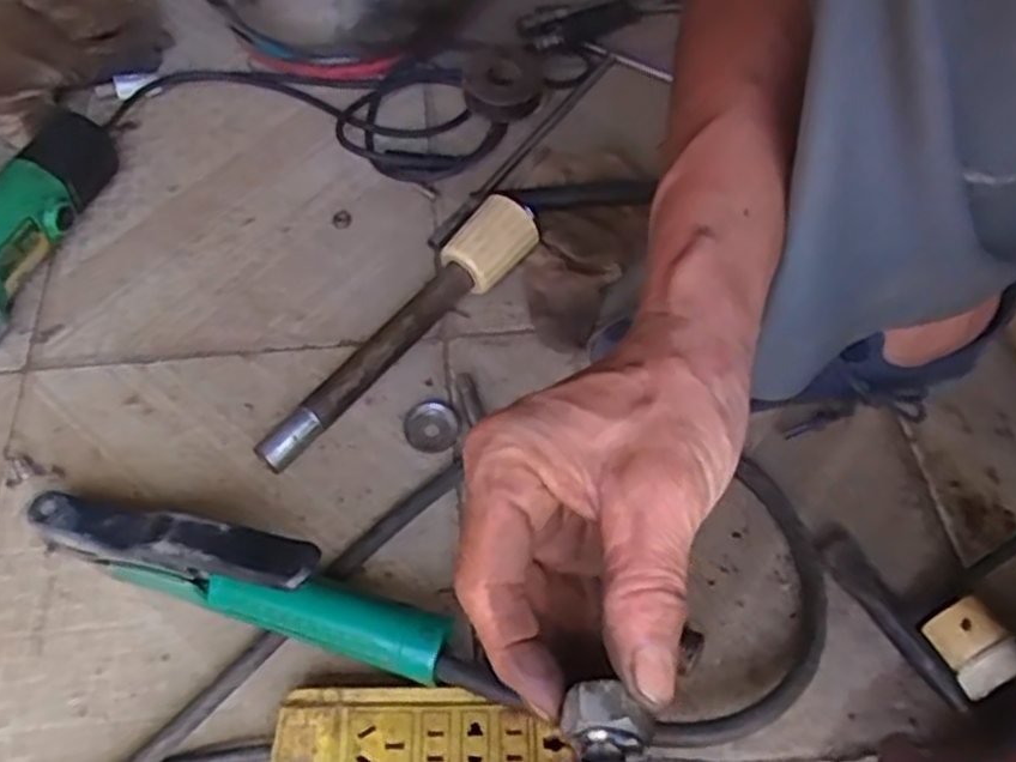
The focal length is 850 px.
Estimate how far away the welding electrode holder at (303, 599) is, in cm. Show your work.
Opposite edges: (28, 521), (510, 690)
True size ≈ 27.7 cm
Apparent size = √((510 - 28)² + (690 - 521)²) = 511 px
Depth = focal length × true size / apparent size = 850 × 27.7 / 511 = 46.1 cm
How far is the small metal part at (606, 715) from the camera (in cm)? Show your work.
Opposite edges: (559, 722), (654, 722)
True size ≈ 2.7 cm
Apparent size = 654 - 559 = 95 px
Depth = focal length × true size / apparent size = 850 × 2.7 / 95 = 24.2 cm
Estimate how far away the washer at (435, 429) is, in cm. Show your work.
Opposite edges: (402, 425), (460, 425)
True size ≈ 3.8 cm
Apparent size = 460 - 402 = 58 px
Depth = focal length × true size / apparent size = 850 × 3.8 / 58 = 55.7 cm
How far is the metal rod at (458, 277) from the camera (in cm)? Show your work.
Opposite edges: (527, 207), (267, 467)
True size ≈ 25.3 cm
Apparent size = √((527 - 267)² + (467 - 207)²) = 368 px
Depth = focal length × true size / apparent size = 850 × 25.3 / 368 = 58.4 cm
